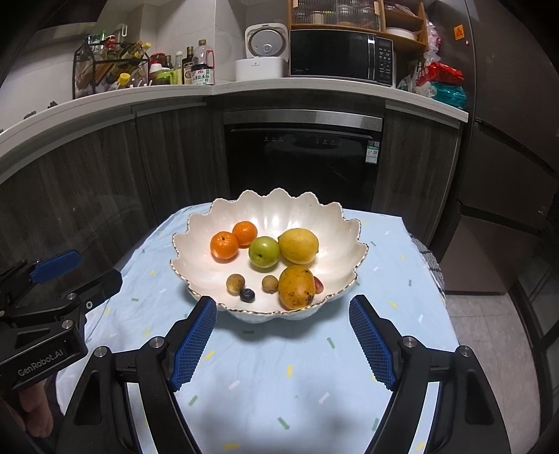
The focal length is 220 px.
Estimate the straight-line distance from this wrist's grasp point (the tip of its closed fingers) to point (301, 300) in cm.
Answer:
12.1

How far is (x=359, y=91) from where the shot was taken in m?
0.542

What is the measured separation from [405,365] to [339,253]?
0.275 metres

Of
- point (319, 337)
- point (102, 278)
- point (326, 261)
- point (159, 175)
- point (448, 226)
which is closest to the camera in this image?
point (102, 278)

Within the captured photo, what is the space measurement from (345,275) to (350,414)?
175 mm

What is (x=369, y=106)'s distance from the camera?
1.921ft

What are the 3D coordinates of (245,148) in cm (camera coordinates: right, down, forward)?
(-14.4, -35.5, 77.1)

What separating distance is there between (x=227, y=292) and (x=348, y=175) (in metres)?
0.648

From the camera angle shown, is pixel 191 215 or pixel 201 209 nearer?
pixel 191 215

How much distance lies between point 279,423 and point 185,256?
252 millimetres

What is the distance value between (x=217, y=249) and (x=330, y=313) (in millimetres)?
194

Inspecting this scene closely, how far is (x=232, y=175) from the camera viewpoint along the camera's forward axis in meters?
0.854

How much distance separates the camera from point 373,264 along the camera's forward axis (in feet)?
1.125

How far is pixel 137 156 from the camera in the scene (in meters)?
0.416

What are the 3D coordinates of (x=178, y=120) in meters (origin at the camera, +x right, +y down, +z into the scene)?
(-0.321, -0.367, 0.529)

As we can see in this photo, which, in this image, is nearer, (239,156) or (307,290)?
(307,290)

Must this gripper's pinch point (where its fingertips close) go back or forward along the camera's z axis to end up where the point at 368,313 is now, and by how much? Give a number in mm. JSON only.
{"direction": "back", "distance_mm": 35}

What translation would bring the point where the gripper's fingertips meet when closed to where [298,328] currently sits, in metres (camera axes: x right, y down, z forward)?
(0.019, 0.074, 0.126)

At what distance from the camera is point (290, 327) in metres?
0.255

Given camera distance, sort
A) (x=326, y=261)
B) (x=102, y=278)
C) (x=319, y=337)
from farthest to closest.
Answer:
1. (x=326, y=261)
2. (x=319, y=337)
3. (x=102, y=278)

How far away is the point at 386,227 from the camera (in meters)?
0.424

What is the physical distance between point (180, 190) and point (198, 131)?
0.227m

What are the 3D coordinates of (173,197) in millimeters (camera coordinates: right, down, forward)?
(-339, -131, 597)

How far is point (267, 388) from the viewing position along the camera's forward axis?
0.620 ft

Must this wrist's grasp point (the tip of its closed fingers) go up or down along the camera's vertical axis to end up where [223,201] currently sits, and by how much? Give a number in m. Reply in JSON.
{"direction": "up", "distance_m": 0.109}

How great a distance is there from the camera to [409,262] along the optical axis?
1.098 ft

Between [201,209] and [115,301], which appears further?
[201,209]
